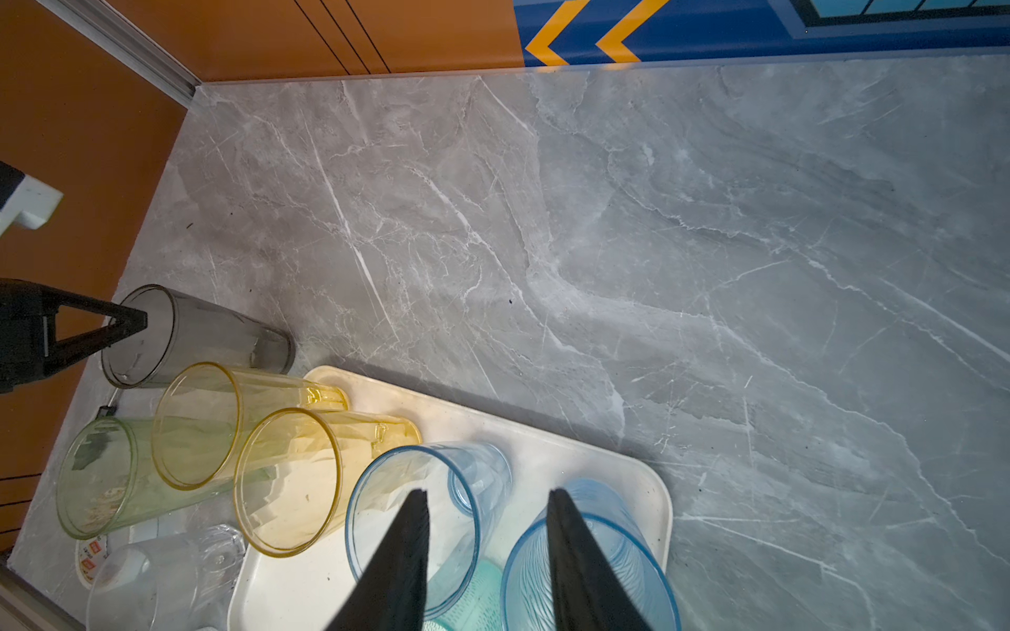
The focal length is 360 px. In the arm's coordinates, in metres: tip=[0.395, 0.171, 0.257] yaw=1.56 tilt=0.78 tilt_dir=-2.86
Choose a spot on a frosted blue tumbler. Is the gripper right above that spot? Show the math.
Frosted blue tumbler: at (527, 603)
Going straight down, the gripper lands at: (563, 439)
Error right in the image ≈ -0.012 m
Error up in the image ≈ -0.066 m
Image right, in the arm's axes = (cos(yaw), sin(yaw)) = (cos(1.56), sin(1.56)) = (0.011, 1.000)
Image up, in the arm's axes = (-sin(yaw), cos(yaw)) = (-1.000, 0.011)
Move = error right × image right + error up × image up = -0.012 × (0.011, 1.000) + (-0.066) × (-1.000, 0.011) = (0.066, -0.013) m
Goal = tip + move = (0.395, 0.171) + (0.066, -0.013) = (0.461, 0.158) m
Length of the move = √(0.066² + (-0.013)²) = 0.067 m
Lined up (within 0.02 m)? 0.067 ≥ 0.02, so no
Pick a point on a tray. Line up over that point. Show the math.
Tray: at (292, 592)
Going straight down, the gripper lands at: (563, 439)
Error right in the image ≈ -0.277 m
Error up in the image ≈ -0.140 m
Image right, in the arm's axes = (cos(yaw), sin(yaw)) = (cos(1.56), sin(1.56)) = (0.011, 1.000)
Image up, in the arm's axes = (-sin(yaw), cos(yaw)) = (-1.000, 0.011)
Move = error right × image right + error up × image up = -0.277 × (0.011, 1.000) + (-0.140) × (-1.000, 0.011) = (0.137, -0.279) m
Goal = tip + move = (0.395, 0.171) + (0.137, -0.279) = (0.532, -0.108) m
Length of the move = √(0.137² + (-0.279)²) = 0.311 m
Lined up before moving (within 0.02 m)? 0.311 ≥ 0.02, so no
